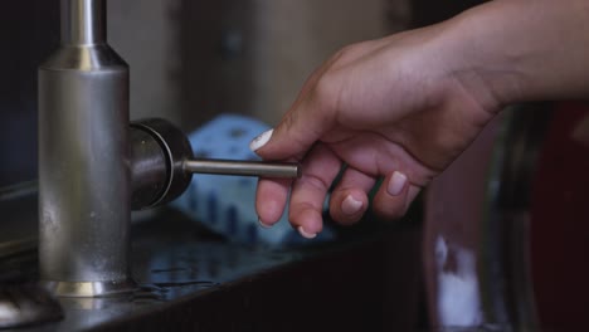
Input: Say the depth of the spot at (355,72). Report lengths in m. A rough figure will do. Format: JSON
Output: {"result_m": 0.92}
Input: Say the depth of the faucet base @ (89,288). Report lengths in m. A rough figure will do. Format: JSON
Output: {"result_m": 0.89}
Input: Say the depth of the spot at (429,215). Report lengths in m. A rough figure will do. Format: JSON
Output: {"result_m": 1.32}
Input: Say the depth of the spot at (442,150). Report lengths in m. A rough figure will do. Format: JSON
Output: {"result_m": 0.99}
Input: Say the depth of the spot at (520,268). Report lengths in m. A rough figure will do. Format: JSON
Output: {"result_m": 1.32}
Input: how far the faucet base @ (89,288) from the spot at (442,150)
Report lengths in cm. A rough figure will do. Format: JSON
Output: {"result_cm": 24}
